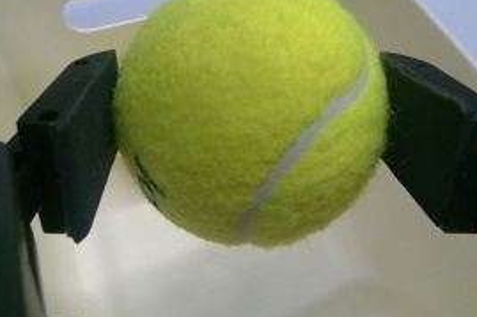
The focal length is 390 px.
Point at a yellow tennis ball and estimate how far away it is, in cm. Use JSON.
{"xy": [250, 108], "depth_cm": 7.9}
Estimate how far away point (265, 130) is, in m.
0.079
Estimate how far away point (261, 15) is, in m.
0.084
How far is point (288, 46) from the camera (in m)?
0.081
